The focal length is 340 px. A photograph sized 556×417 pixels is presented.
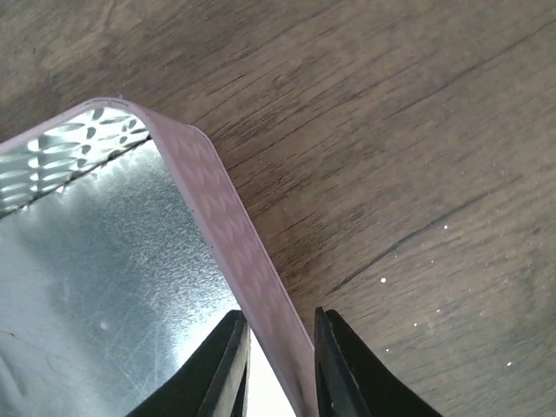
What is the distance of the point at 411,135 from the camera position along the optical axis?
0.121 m

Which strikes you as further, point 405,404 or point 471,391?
point 471,391

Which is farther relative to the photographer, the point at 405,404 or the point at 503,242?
the point at 503,242

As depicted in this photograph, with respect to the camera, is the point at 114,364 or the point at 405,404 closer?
the point at 405,404

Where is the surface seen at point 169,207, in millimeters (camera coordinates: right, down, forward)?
(-40, 0, 127)

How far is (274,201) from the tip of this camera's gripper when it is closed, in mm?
49

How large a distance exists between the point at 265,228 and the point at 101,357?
0.281 ft

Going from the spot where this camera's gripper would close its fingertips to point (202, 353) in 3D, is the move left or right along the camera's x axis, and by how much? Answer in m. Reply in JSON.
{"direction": "left", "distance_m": 0.016}

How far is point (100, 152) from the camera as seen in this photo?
115 millimetres

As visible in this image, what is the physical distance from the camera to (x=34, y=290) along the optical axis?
0.444 ft

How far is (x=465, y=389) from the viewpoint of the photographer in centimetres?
12.7

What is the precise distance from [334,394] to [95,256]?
103 millimetres

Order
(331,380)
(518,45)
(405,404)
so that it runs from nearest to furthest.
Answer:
(405,404), (331,380), (518,45)

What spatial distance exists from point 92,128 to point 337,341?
84 millimetres

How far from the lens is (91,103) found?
0.271 feet

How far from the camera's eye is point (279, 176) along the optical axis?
0.126 metres

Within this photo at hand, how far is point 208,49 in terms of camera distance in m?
0.125

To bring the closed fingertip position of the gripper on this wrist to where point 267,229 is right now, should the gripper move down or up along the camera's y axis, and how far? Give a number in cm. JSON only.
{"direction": "up", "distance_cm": 2.6}

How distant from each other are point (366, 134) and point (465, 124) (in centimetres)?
3.5

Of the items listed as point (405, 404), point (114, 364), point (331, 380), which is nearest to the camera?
point (405, 404)

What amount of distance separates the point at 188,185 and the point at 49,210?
8.4cm

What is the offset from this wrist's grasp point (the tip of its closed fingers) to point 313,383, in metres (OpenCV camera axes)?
(0.010, 0.019, 0.007)

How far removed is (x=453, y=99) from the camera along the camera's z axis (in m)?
0.119

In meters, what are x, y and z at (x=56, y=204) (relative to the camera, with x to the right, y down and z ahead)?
(-0.085, -0.002, 0.130)

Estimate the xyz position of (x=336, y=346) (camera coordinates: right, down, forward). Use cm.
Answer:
(1.3, 3.0, 7.3)

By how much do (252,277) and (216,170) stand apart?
4.0 cm

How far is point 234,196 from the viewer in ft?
0.402
